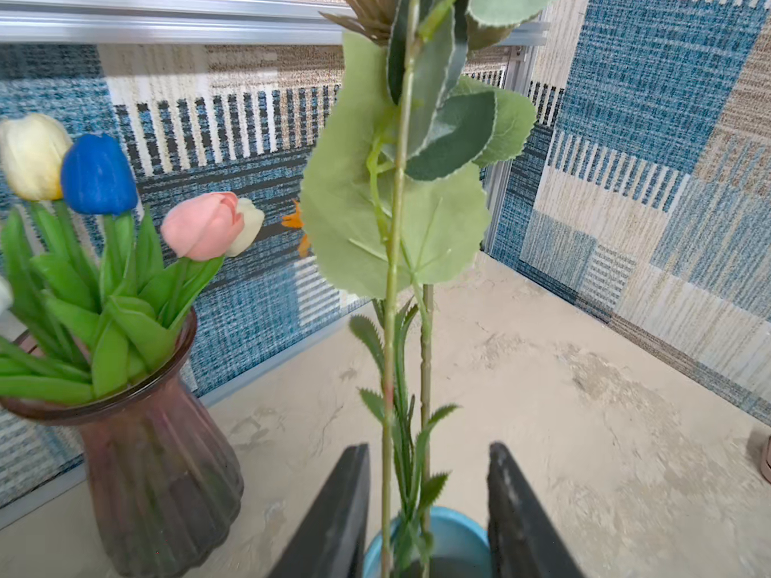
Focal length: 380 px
Operator: In a left-right flipped copy of this picture, which side would the ribbed pink vase at (167, 486) be on relative to the blue vase at (460, 555), right or left?
Robot: right
Operator: If a loop walks image rows from top to bottom, which of the ribbed pink vase at (167, 486) or the blue flower at (98, 179) does it hit last?
Robot: the ribbed pink vase
Operator: Which of the ribbed pink vase at (167, 486) or the blue vase at (460, 555) could a straight wire from the camera reach using the shorter length?
Robot: the blue vase
Operator: Sweeping your eyes left to right across the picture, which one do you see second, the ribbed pink vase at (167, 486) or the blue vase at (460, 555)?
Robot: the blue vase
